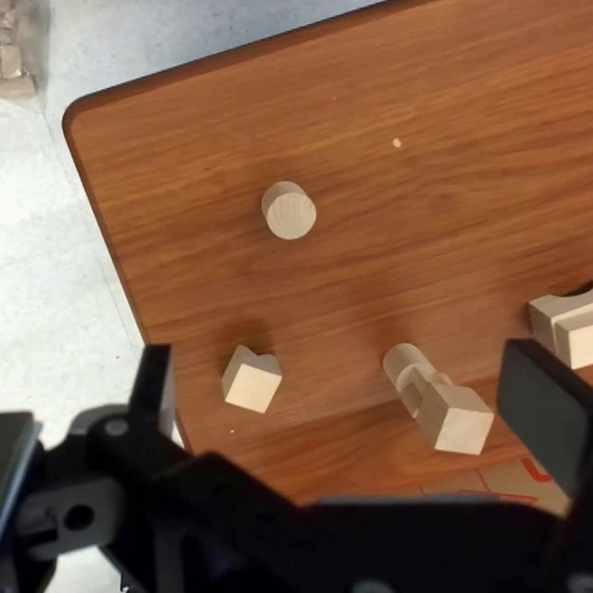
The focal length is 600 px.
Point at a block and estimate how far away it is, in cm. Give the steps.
Pixel: (254, 371)
Edge pixels: (224, 370), (277, 388)
Size in pixels = sqrt((277 - 224)^2 + (388 - 370)^2) = 56 px
Physical size: about 3.7 cm
Distance from the camera = focal length * physical size / size in pixels = 600 * 3.7 / 56 = 39.6 cm
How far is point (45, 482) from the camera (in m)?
0.109
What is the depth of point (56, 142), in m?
1.047
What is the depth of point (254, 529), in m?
0.082
